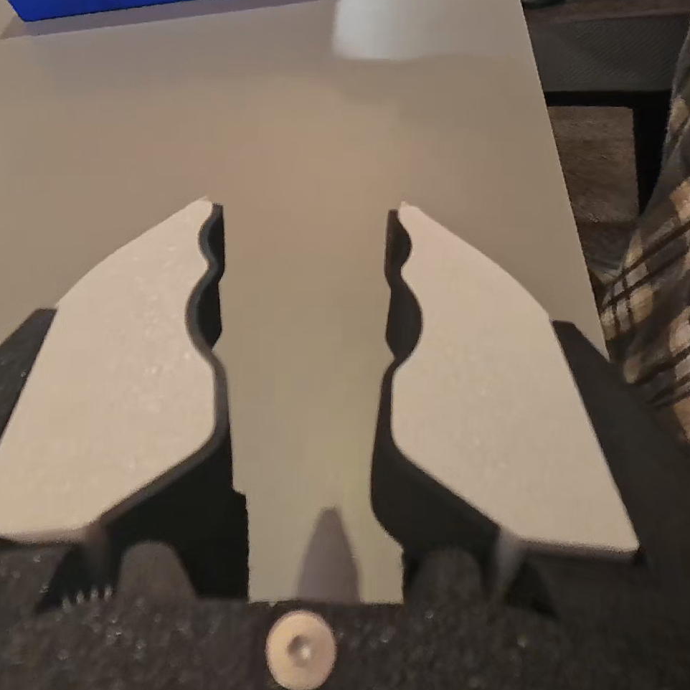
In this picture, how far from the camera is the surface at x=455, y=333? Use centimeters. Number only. 9.2
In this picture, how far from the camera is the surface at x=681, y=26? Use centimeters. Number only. 41.1
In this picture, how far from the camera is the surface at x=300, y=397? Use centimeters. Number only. 25.3
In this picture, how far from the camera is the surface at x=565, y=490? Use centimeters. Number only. 7.3
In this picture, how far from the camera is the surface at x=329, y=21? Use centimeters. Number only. 40.4
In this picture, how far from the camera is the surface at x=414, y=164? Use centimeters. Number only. 31.6
